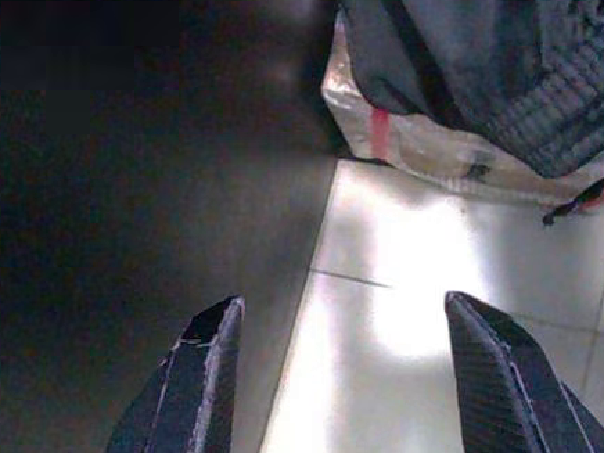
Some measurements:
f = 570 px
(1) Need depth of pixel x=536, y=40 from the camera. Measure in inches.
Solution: Estimated at 7.6 inches.
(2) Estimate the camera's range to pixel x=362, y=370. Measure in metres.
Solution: I'd estimate 0.677 metres.
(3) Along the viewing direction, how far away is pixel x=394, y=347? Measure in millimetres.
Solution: The depth is 674 millimetres.
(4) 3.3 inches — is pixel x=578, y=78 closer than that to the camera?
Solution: no
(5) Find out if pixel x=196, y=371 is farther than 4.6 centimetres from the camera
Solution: yes
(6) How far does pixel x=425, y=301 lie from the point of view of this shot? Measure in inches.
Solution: Roughly 26.6 inches.
